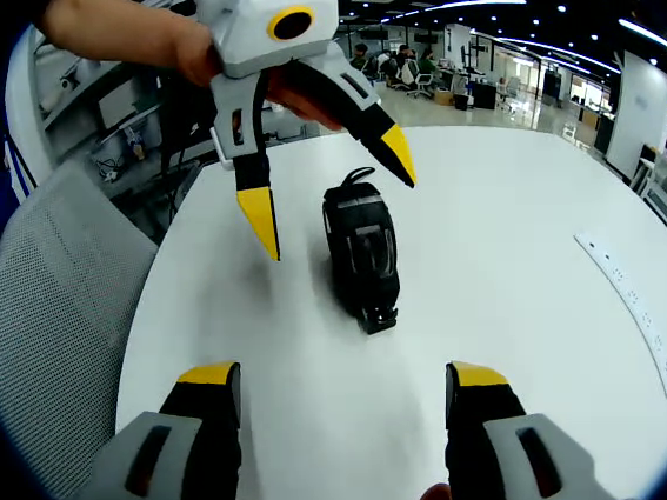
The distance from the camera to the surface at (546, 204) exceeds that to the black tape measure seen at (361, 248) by 4.7 inches.
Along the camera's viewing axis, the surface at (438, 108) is 143.0 inches out.
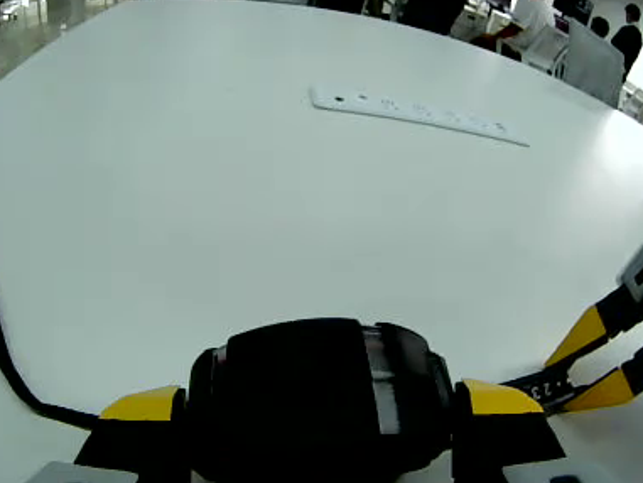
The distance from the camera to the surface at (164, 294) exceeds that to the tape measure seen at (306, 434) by 4.1 inches.
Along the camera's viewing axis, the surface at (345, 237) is 9.1 inches out.
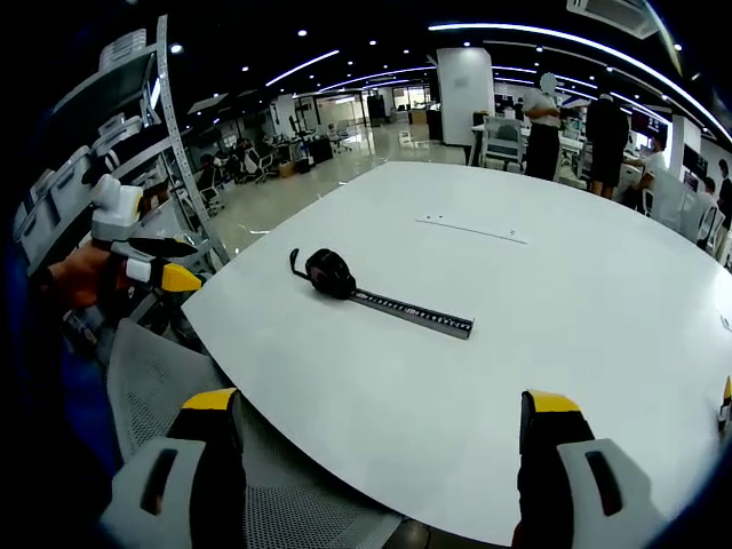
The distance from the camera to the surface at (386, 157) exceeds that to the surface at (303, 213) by 140.5 inches.
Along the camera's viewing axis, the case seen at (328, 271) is 16.5 inches out.
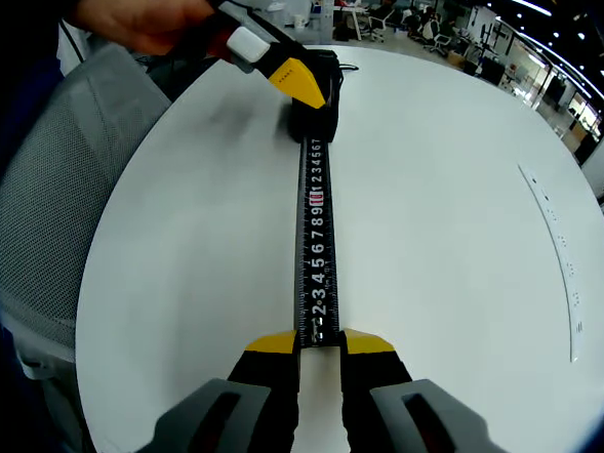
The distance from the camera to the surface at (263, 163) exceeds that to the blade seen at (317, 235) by 2.6 inches.
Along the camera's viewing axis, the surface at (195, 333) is 5.1 inches out.
